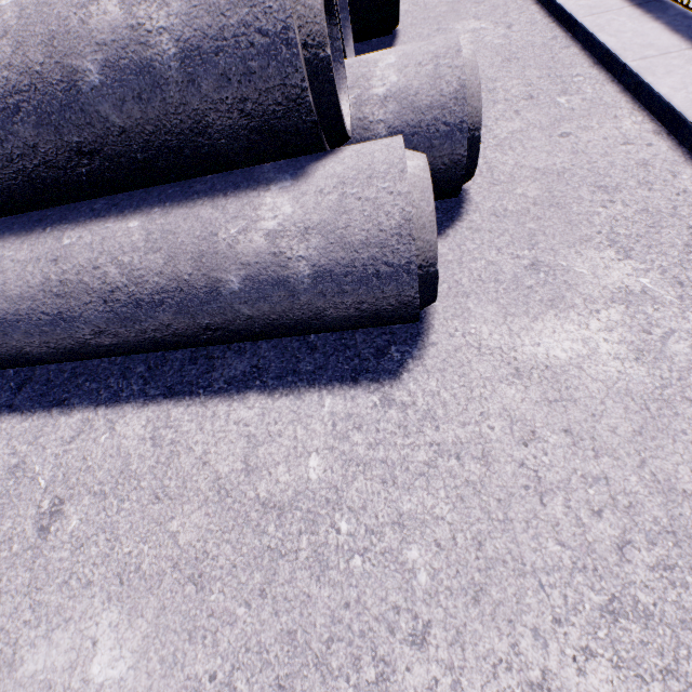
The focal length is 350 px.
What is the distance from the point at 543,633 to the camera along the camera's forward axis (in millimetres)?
1362

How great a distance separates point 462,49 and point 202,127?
1852 millimetres

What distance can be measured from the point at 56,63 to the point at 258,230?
112cm

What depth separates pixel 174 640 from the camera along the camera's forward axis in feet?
5.23

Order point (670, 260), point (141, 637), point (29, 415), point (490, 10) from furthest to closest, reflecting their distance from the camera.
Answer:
point (490, 10) > point (29, 415) > point (670, 260) > point (141, 637)

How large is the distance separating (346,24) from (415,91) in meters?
2.98

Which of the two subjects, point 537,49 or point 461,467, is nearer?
point 461,467

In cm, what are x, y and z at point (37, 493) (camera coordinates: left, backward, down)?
(192, -215, 92)

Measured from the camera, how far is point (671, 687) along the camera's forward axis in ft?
4.01

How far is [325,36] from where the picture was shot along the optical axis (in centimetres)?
149

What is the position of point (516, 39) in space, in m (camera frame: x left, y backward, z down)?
(-2.08, -4.23, -3.75)

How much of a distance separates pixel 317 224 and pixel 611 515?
73.5 inches

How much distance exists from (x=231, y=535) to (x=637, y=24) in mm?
5833

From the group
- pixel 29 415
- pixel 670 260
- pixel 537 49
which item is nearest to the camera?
pixel 670 260

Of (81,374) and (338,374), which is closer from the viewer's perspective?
(338,374)

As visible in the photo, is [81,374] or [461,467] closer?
[461,467]

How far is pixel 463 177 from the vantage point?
8.28 ft

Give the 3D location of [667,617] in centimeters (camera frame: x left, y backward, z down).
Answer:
(-122, -132, 103)

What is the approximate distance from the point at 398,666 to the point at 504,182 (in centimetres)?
321

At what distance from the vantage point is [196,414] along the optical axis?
7.33ft

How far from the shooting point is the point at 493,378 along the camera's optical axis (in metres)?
1.96

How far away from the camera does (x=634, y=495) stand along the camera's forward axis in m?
1.54

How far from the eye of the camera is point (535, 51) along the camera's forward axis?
3.97m
